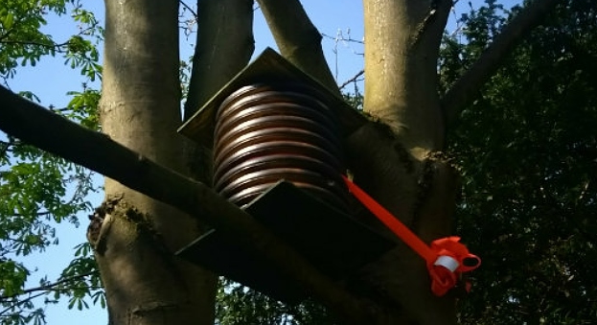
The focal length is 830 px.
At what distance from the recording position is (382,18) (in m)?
3.70

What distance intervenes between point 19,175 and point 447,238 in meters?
5.58

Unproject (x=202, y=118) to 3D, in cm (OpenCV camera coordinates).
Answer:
(-36, -17, 314)

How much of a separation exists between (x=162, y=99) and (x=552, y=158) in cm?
239

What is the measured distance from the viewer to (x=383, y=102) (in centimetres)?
343

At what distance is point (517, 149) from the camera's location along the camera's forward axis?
458 cm

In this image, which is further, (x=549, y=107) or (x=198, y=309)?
(x=549, y=107)

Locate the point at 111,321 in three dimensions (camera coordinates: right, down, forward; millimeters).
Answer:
(-659, 561, 2933)

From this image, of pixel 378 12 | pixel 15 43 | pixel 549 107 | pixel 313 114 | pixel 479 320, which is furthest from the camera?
pixel 15 43

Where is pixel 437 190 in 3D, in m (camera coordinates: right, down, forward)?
(0.53, 0.11, 3.16)

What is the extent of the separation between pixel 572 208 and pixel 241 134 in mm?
3179

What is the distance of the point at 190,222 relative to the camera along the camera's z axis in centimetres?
305

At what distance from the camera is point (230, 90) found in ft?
9.94

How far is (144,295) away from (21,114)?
3.29ft

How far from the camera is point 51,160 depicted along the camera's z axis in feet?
26.4

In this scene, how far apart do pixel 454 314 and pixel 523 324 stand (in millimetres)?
2941

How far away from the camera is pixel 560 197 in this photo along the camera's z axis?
219 inches

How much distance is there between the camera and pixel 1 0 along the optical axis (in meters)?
7.88

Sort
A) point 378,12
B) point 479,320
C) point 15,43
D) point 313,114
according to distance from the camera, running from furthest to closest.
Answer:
1. point 15,43
2. point 479,320
3. point 378,12
4. point 313,114

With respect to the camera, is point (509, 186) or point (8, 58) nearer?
point (509, 186)

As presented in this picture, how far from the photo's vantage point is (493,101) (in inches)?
208

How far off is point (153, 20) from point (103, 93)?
39 cm

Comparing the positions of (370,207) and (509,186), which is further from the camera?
(509,186)
